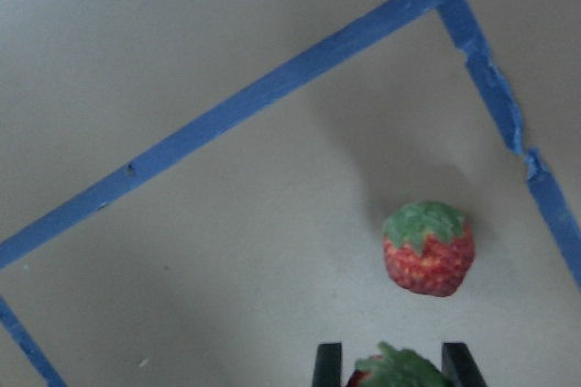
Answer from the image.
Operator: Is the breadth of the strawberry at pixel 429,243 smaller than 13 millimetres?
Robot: No
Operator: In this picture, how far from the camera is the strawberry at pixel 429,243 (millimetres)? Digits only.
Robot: 164
